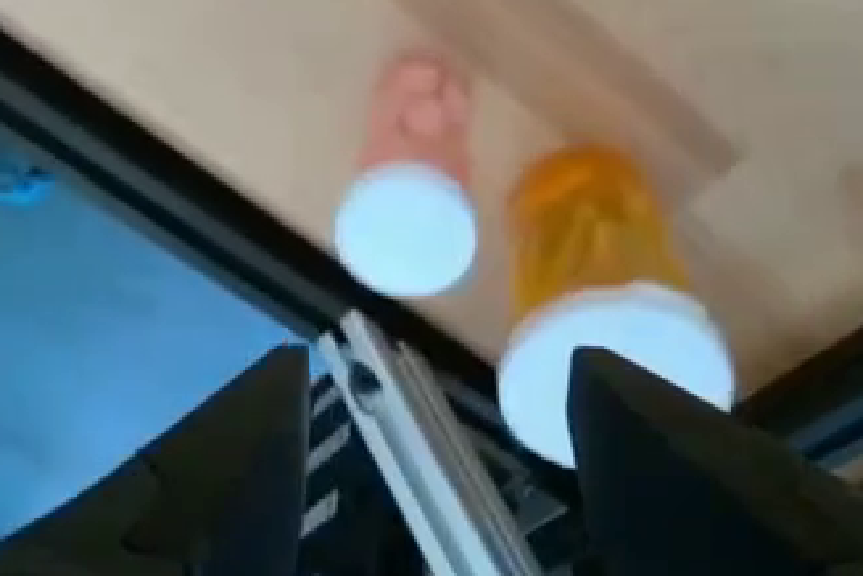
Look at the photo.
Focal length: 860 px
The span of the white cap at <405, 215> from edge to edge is 1 in.
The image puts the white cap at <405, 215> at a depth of 6 in.
